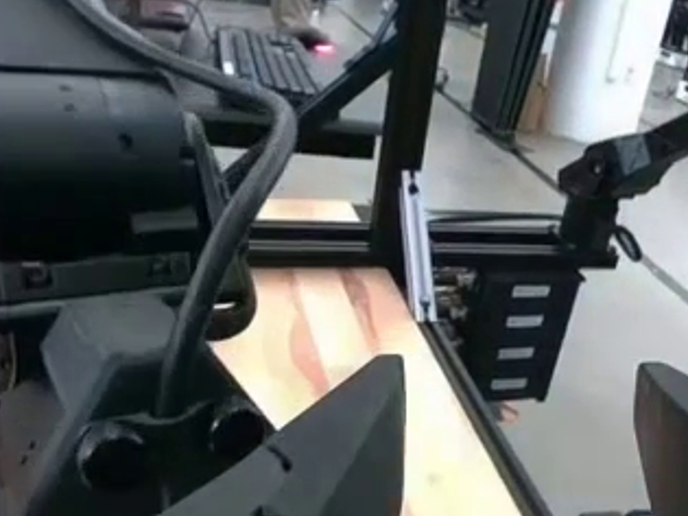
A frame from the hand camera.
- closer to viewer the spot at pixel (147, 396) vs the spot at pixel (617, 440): spot at pixel (147, 396)
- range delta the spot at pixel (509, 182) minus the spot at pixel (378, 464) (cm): 329
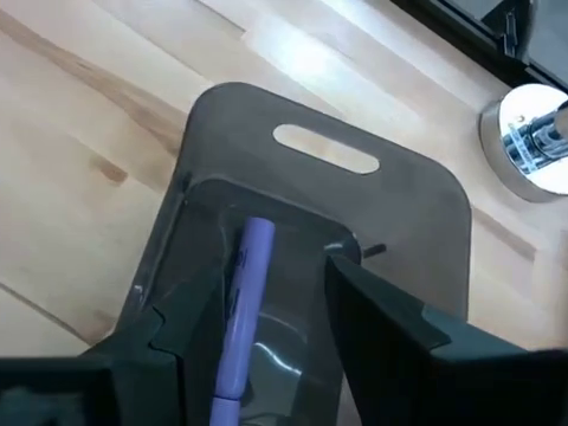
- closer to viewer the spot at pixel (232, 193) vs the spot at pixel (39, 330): spot at pixel (39, 330)
